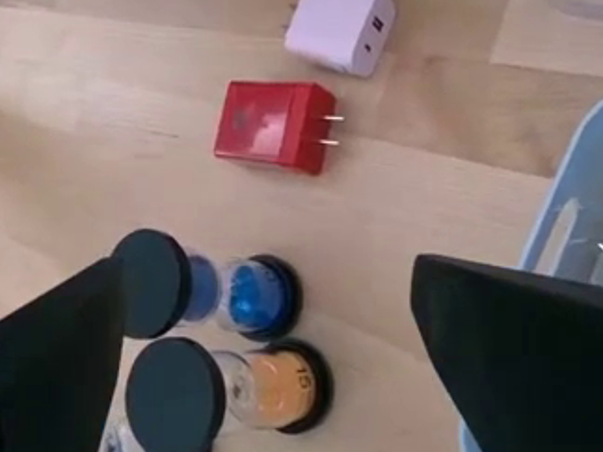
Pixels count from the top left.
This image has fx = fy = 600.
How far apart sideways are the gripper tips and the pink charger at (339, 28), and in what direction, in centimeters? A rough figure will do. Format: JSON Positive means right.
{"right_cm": 5}
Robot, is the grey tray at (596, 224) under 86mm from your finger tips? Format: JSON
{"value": false}
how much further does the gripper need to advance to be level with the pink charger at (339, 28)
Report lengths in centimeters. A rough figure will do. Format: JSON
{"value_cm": 22}
